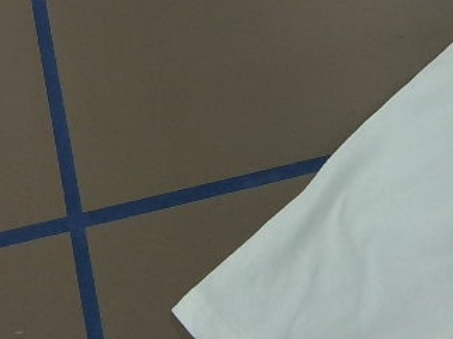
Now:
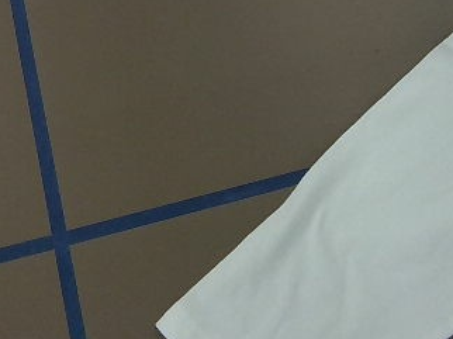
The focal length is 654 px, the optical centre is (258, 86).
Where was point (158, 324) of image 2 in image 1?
[174, 309]
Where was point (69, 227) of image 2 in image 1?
[85, 208]
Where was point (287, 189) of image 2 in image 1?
[309, 175]
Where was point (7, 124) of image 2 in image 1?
[23, 103]
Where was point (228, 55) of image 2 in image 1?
[249, 38]
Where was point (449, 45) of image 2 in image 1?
out of view
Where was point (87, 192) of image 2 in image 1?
[104, 173]
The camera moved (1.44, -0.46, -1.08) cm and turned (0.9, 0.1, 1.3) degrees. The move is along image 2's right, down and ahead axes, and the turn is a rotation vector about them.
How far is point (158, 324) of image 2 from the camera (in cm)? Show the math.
Match in image 1: (174, 309)
Lens distortion: small
Corrected for the turn = (174, 309) rotated by (-0.9, -0.1, -1.3) degrees = (178, 322)
Parallax in x = 178 − 158 = 20 px
Pixels from centre = 178 − 258 = -80 px
Depth = (focal length × move right − pixels from centre × move ahead) / parallax = (654 × 1.44 − (-80) × (-1.08)) / 20 = (941.76 − 86.4) / 20 = 855.36 / 20 = 42.8 cm
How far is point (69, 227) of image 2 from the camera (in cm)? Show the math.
Match in image 1: (85, 208)
Lens distortion: small
Corrected for the turn = (85, 208) rotated by (-0.9, -0.1, -1.3) degrees = (86, 223)
Parallax in x = 86 − 69 = 17 px
Pixels from centre = 86 − 258 = -172 px
Depth = (focal length × move right − pixels from centre × move ahead) / parallax = (654 × 1.44 − (-172) × (-1.08)) / 17 = (941.76 − 185.76) / 17 = 756 / 17 = 44.5 cm
